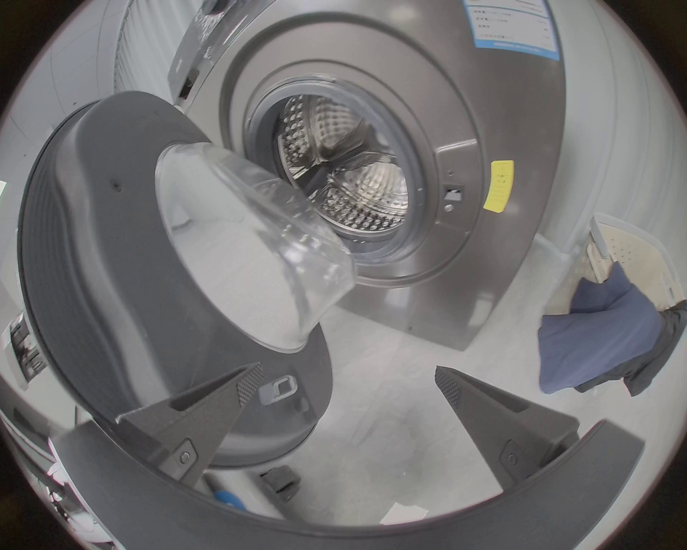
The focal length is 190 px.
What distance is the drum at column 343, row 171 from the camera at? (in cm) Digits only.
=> 55.9
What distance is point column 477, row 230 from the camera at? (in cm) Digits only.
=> 18.4
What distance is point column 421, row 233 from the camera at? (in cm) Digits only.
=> 24.1
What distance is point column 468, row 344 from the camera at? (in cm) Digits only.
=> 39.7
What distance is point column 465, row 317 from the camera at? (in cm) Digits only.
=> 31.9
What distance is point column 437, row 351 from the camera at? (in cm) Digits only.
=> 48.3
